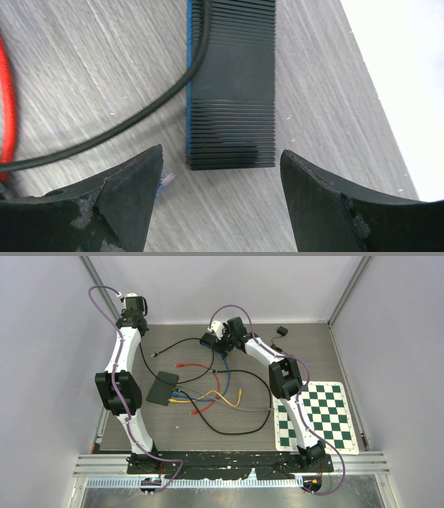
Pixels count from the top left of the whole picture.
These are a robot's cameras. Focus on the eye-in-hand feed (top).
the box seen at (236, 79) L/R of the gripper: Right.
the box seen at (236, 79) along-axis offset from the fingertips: 5.1 cm.
